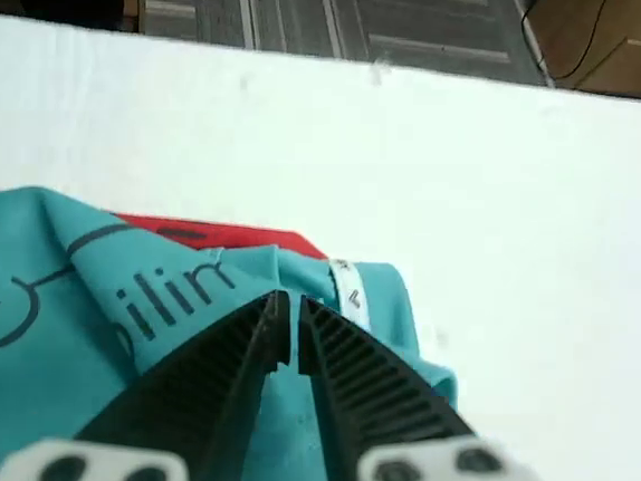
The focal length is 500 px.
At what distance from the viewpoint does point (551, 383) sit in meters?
0.23

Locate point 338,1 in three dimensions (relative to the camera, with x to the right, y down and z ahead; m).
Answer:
(0.052, -0.671, 1.412)

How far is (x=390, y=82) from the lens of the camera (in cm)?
28.2

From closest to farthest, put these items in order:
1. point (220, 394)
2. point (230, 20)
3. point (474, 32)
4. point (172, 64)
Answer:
point (220, 394) → point (172, 64) → point (230, 20) → point (474, 32)

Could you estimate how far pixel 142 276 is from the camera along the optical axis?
159mm

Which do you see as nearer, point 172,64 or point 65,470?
point 65,470

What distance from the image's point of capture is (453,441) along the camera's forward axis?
0.08 m

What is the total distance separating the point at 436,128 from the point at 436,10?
142.4 centimetres

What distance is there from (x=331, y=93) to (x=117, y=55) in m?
0.10

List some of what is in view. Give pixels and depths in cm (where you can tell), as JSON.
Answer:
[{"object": "teal shirt", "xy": [50, 304]}, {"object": "red shirt", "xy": [207, 237], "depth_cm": 18.9}]

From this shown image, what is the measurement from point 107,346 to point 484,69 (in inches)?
59.55

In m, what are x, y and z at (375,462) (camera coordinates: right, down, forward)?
(0.008, 0.033, 0.076)

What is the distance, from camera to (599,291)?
26.5cm

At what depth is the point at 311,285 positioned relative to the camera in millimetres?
179

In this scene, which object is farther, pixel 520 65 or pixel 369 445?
pixel 520 65

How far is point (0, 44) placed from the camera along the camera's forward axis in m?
0.22

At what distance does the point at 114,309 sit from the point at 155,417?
7.3 cm

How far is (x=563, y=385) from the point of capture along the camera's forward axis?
0.773ft
